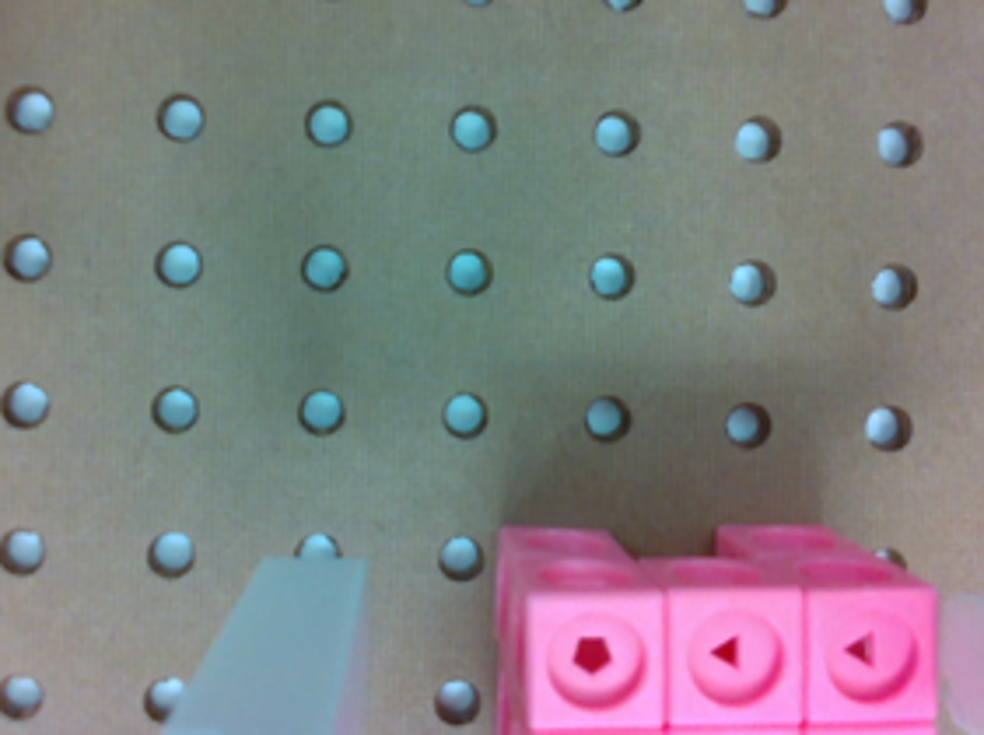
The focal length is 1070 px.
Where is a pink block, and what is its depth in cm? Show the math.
Pixel: (733, 610)
Endpoints: (665, 644), (802, 640)
Apparent size = sqrt((802 - 665)**2 + (644 - 640)**2) = 137 px
True size ~ 2.0 cm
Depth = focal length * true size / apparent size = 1070 * 2.0 / 137 = 15.6 cm
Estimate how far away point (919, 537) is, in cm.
19.5
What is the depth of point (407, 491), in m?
0.19
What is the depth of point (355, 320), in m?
0.19
